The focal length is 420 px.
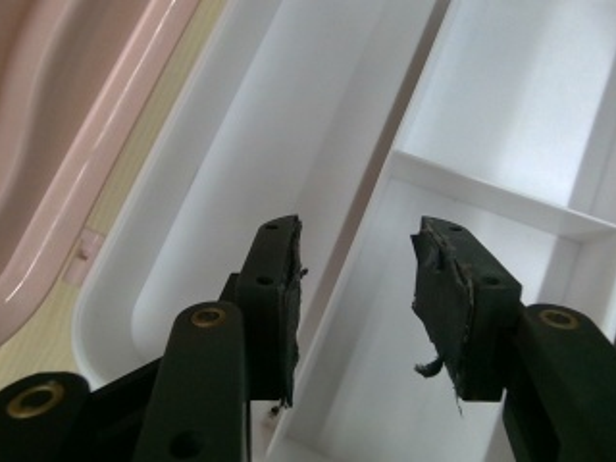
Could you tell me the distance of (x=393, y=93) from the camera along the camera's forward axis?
0.542ft

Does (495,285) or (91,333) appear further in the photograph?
(91,333)

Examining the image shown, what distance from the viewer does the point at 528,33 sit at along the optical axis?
16.2 cm

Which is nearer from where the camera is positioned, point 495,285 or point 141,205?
point 495,285

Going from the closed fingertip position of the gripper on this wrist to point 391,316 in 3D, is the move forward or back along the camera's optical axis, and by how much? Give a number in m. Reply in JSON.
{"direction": "forward", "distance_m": 0.035}

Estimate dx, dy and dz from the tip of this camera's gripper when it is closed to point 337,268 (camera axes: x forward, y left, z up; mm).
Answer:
(41, 3, -6)

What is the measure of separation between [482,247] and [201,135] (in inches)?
4.69

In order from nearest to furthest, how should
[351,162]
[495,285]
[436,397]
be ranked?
[495,285], [436,397], [351,162]

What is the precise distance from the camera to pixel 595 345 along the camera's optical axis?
2.40 inches

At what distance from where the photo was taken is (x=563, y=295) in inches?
5.50

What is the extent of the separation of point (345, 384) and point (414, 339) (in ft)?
0.09

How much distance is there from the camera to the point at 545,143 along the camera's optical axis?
5.97 inches

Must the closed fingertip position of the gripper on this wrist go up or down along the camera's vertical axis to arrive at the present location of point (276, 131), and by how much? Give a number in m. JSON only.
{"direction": "up", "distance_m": 0.048}

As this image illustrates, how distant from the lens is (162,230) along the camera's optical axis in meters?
0.16

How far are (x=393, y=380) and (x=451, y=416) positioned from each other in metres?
0.02

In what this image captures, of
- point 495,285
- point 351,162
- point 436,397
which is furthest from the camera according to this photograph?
point 351,162

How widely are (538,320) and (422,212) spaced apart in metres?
0.09

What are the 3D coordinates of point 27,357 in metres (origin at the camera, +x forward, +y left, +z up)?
(0.278, 0.182, -0.082)

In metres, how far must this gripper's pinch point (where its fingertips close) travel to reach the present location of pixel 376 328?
0.04

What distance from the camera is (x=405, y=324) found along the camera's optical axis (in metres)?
0.15

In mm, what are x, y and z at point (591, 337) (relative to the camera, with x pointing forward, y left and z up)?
(63, -44, -17)

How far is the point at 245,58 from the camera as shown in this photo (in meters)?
0.17

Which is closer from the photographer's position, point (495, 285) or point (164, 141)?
point (495, 285)

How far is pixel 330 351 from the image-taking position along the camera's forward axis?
0.15 meters

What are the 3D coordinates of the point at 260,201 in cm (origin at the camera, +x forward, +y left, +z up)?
(16.5, 1.8, 1.2)

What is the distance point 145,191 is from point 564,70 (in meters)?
0.16

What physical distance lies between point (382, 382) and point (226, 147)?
0.355 ft
